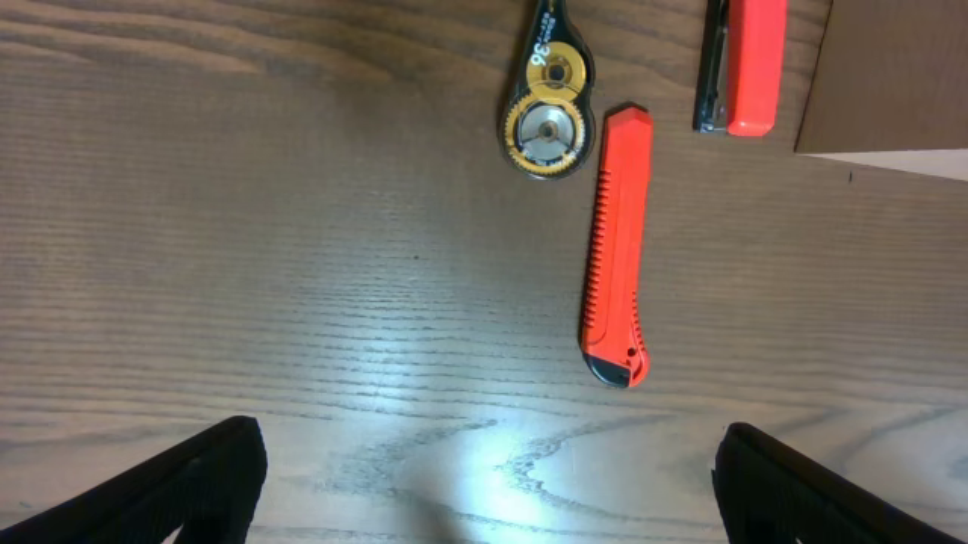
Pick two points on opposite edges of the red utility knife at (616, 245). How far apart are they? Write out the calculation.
Actual size ≈ 14.5 cm
Edges: (615, 386), (618, 112)
Apparent size = sqrt((618 - 615)^2 + (386 - 112)^2) = 274 px
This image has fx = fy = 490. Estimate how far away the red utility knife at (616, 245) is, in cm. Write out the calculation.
Depth = focal length * actual size / apparent size = 490 * 14.5 / 274 = 25.9 cm
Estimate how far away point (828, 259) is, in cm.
28.6
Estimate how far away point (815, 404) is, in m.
0.307
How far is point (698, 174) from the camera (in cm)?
26.7
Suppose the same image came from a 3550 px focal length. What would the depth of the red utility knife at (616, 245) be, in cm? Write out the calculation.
Depth = focal length * actual size / apparent size = 3550 * 14.5 / 274 = 187.9 cm
